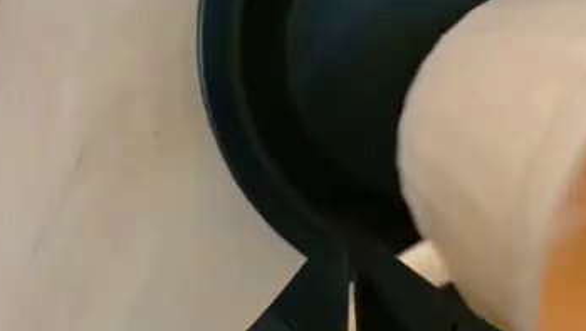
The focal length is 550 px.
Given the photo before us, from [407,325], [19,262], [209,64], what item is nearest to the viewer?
[407,325]

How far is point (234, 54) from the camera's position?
0.479 ft

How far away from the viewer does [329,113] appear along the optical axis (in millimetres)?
159

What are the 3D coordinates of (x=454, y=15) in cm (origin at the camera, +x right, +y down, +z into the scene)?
(4.6, -4.2, 15.4)

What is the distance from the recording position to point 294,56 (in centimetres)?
15.4

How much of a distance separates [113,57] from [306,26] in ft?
0.18

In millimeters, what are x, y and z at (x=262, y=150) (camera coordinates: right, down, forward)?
(-8, -4, 152)

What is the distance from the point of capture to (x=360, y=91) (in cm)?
15.8

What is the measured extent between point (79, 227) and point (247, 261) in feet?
0.17

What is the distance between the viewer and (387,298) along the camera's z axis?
0.08 metres

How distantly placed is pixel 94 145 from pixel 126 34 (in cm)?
3.4

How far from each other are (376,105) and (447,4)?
34 millimetres

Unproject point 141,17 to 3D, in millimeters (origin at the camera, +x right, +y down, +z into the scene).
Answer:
(-42, -41, 153)

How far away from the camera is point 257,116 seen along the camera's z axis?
0.15 meters

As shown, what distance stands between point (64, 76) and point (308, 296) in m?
0.11

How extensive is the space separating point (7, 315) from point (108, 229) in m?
0.04

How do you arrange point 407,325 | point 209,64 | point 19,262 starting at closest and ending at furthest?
1. point 407,325
2. point 209,64
3. point 19,262

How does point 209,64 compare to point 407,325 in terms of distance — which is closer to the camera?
point 407,325

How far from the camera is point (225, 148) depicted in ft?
0.49

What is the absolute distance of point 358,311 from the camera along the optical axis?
0.302 ft

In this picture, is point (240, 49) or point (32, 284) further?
point (32, 284)

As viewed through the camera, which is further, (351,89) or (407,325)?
(351,89)

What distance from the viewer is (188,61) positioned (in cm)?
15.6
